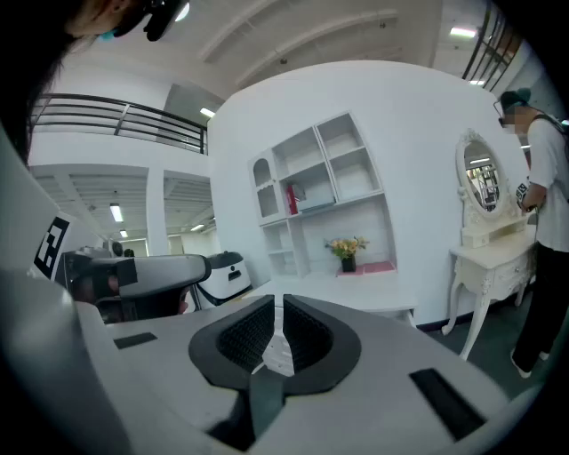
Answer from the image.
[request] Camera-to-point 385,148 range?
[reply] 79.2 centimeters
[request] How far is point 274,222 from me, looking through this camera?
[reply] 109.6 centimeters
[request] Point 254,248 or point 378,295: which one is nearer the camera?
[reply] Point 378,295
